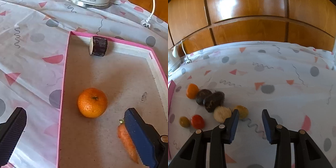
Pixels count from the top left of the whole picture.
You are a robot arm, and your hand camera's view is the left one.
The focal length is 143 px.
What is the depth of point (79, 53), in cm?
26.5
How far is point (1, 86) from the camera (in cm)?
19.3
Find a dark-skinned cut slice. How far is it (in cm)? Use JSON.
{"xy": [98, 46], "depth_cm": 24.7}
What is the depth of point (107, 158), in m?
0.153
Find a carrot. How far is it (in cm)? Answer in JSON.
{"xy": [127, 142], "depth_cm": 15.7}
